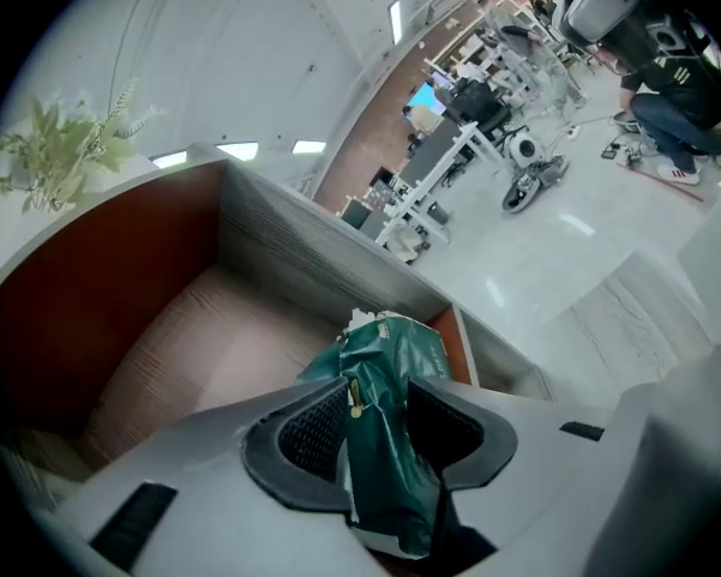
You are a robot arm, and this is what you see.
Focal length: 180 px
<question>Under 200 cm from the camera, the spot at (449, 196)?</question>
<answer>no</answer>
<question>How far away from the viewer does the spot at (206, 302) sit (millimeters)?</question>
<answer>170 mm</answer>
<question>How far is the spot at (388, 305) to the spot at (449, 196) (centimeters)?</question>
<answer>340.1 cm</answer>
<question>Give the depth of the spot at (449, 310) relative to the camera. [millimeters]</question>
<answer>189 mm</answer>
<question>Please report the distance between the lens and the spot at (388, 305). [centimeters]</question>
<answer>20.4 cm</answer>
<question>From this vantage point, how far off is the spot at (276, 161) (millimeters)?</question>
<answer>2633 mm</answer>
